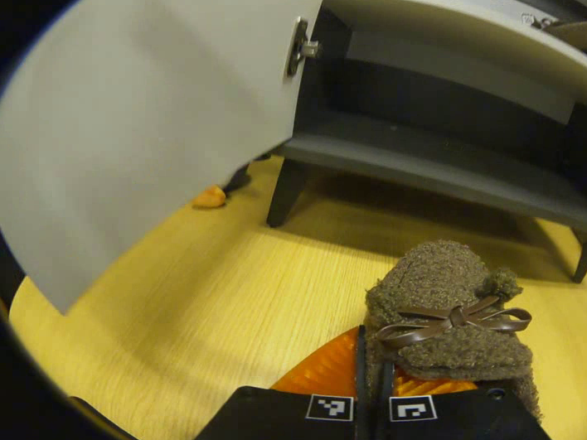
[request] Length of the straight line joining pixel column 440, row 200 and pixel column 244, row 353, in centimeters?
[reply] 39.9 centimeters
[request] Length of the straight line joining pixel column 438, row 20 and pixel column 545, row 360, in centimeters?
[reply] 44.2 centimeters
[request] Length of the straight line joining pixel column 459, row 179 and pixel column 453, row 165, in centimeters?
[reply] 4.7 centimeters
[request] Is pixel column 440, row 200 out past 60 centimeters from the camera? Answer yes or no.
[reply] no
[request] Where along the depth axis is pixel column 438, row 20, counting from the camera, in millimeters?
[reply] 181 millimeters
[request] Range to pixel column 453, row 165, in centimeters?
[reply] 27.0 centimeters
